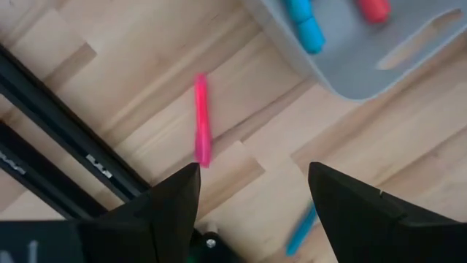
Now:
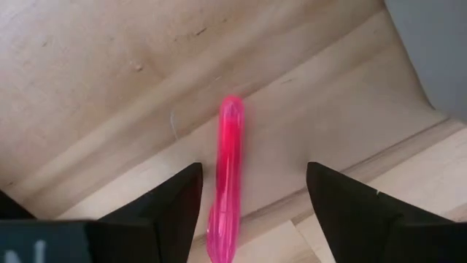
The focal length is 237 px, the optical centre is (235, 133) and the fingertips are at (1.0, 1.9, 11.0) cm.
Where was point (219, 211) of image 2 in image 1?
[200, 133]
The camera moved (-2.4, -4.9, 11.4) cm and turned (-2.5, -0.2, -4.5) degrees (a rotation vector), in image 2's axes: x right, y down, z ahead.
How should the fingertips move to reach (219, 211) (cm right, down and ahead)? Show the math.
Match in image 1: (200, 133)
Lens distortion: small
Without the rotation = (200, 133) rotated by (2.5, 0.2, 4.5) degrees = (201, 120)
Parallax in y = 120 − 211 = -91 px
Pixels from centre = 120 − 133 = -13 px
Depth = (focal length × move down − pixels from centre × move ahead) ÷ parallax = (237 × (-4.9) − (-13) × 11.4) ÷ (-91) = (-1161.3 − (-148.2)) ÷ (-91) = -1013.1 ÷ (-91) = 11.1 cm
Right of the camera = (x − centre x) × depth ÷ focal length = (219 − 235) × 11.1 ÷ 237 = -0.7 cm
Down from the camera = (y − centre y) × depth ÷ focal length = (211 − 133) × 11.1 ÷ 237 = 3.7 cm
From the fingertips = (right, down, depth) − fingertips = (-0.7, 3.7, 11.1) − (1.0, 1.9, 11.0) = (-1.7, 1.8, 0.1) cm
Between the fingers? maybe
